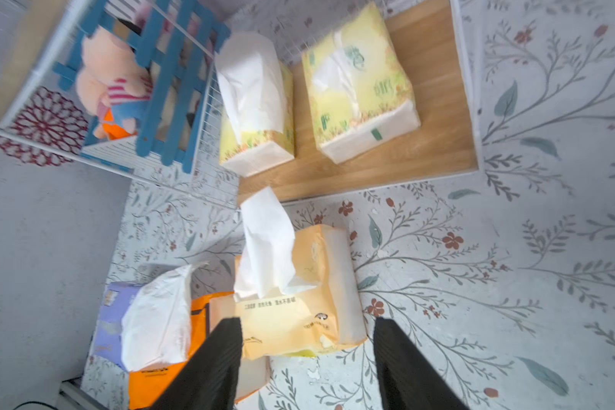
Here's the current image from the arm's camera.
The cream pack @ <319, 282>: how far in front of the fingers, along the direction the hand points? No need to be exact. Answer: About 10 cm.
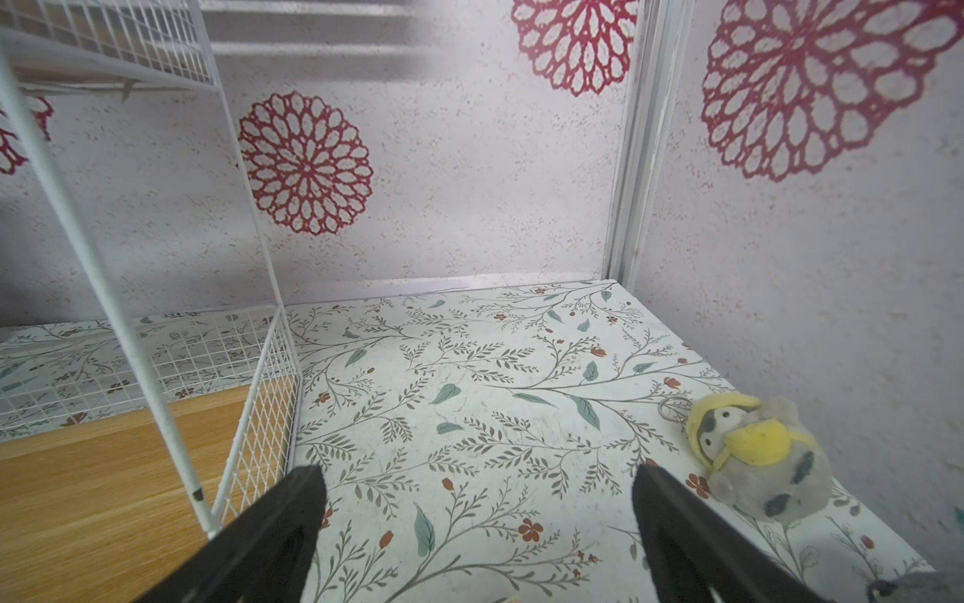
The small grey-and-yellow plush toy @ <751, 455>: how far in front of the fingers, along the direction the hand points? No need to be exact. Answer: About 8 cm.
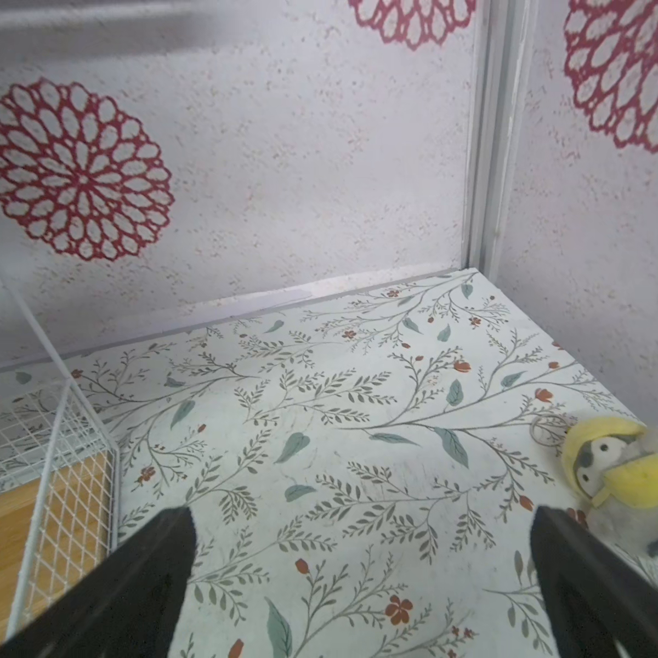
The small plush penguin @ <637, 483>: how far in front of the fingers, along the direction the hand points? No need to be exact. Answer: About 8 cm.
